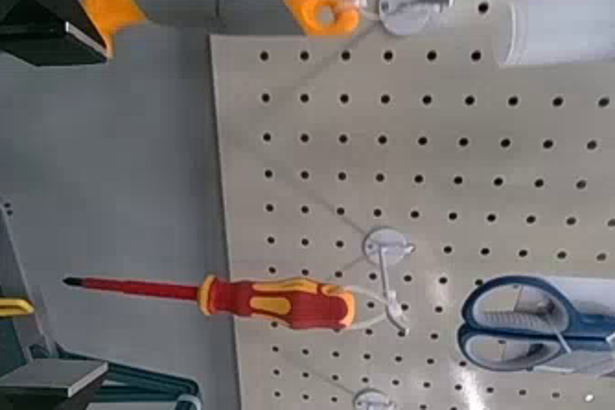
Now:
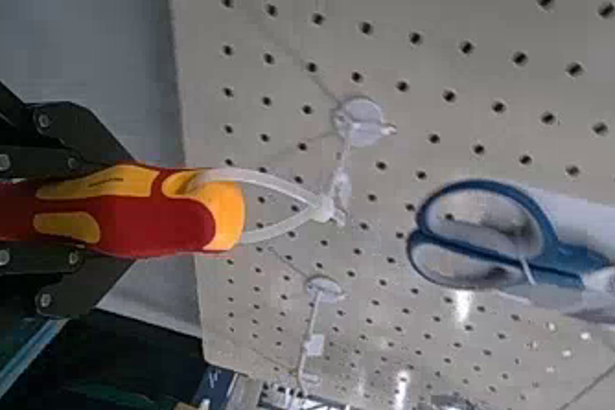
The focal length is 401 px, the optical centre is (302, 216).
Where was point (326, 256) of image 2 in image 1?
[371, 369]
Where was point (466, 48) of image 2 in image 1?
[458, 181]
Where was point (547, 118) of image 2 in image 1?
[531, 220]
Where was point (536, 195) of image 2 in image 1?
[552, 281]
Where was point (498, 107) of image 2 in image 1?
[491, 217]
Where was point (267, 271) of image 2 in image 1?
[315, 396]
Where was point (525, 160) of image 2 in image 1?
[522, 254]
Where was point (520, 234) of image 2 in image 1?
[548, 313]
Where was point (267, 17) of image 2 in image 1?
[302, 180]
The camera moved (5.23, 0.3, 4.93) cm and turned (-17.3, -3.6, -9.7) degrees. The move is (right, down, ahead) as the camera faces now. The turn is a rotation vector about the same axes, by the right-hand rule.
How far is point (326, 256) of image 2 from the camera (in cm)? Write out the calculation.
Same point in image 1: (371, 369)
Lens distortion: small
With the camera's turn undone = (371, 369) rotated by (17.3, 3.6, 9.7) degrees = (376, 253)
Disparity in x = 376 - 326 = 50 px
Pixels from centre = 376 - 302 = 74 px
Depth = (focal length · move right - pixels from centre · move ahead) / disparity = (401 · 5.23 - 74 · 4.93) / 50 = (2097.23 - 364.82) / 50 = 1732.41 / 50 = 34.6 cm
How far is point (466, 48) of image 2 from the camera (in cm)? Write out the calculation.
Same point in image 1: (458, 181)
Lens distortion: small
With the camera's turn undone = (458, 181) rotated by (17.3, 3.6, 9.7) degrees = (514, 82)
Disparity in x = 514 - 466 = 48 px
Pixels from centre = 514 - 302 = 212 px
Depth = (focal length · move right - pixels from centre · move ahead) / disparity = (401 · 5.23 - 212 · 4.93) / 48 = (2097.23 - 1045.16) / 48 = 1052.07 / 48 = 21.9 cm
